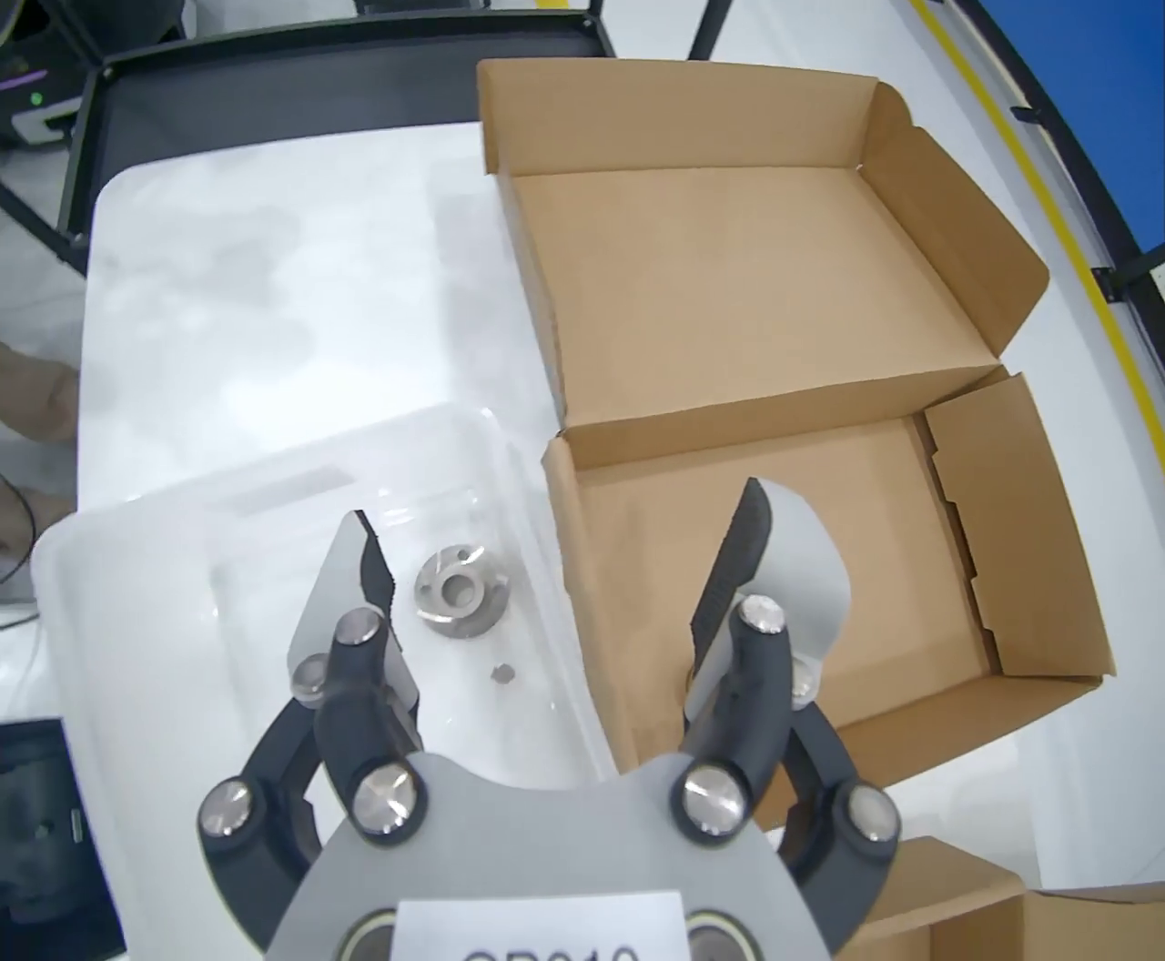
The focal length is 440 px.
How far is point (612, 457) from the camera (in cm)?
28.4
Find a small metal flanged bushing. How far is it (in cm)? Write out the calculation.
Pixel: (462, 589)
Endpoints: (428, 558), (493, 623)
Apparent size = √((493 − 428)² + (623 − 558)²) = 92 px
Real size ≈ 5.6 cm
Depth = focal length × real size ÷ apparent size = 440 × 5.6 ÷ 92 = 26.8 cm
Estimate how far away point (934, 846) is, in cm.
26.0
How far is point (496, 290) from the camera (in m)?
0.32
